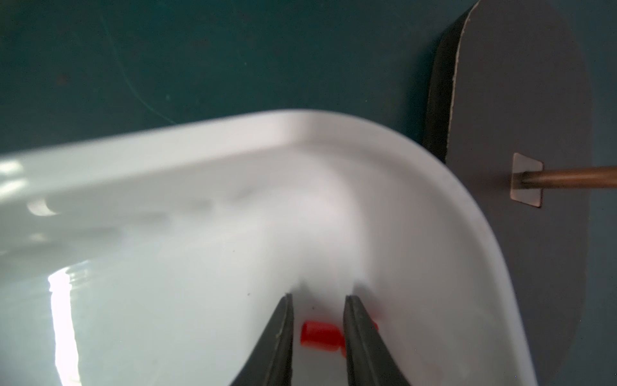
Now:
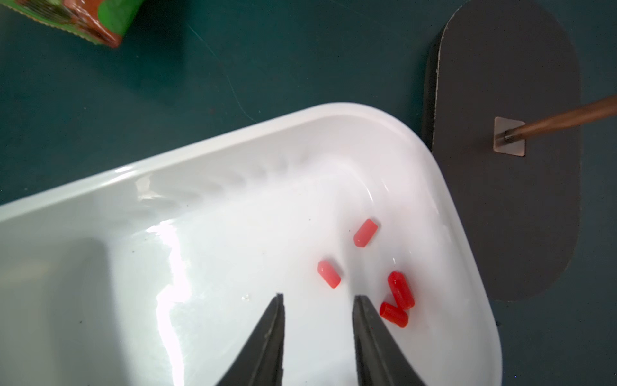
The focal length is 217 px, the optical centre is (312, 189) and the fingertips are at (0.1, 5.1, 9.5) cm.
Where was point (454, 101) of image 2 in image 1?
[472, 124]
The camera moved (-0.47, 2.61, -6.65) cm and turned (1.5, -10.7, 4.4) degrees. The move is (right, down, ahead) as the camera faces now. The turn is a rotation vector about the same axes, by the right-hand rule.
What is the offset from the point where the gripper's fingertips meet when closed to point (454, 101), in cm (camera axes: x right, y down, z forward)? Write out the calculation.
Same point in image 1: (472, 124)
Lens distortion: small
Corrected for the turn = (472, 124) rotated by (-1.5, 10.7, -4.4) degrees = (537, 103)
Parallax in x = 537 − 454 = 83 px
Pixels from centre = 537 − 312 = 225 px
Depth = (focal length × move right − pixels from centre × move ahead) ÷ parallax = (217 × (-0.47) − 225 × (-6.65)) ÷ 83 = (-101.99 − (-1496.25)) ÷ 83 = 1394.26 ÷ 83 = 16.8 cm
Right of the camera ≈ 11.0 cm
Down from the camera ≈ -6.4 cm
Offset = (right, down, depth) − fingertips = (11.0, -6.4, 16.8) − (0.1, 5.1, 9.5) = (10.9, -11.5, 7.3) cm
Between the fingers? no
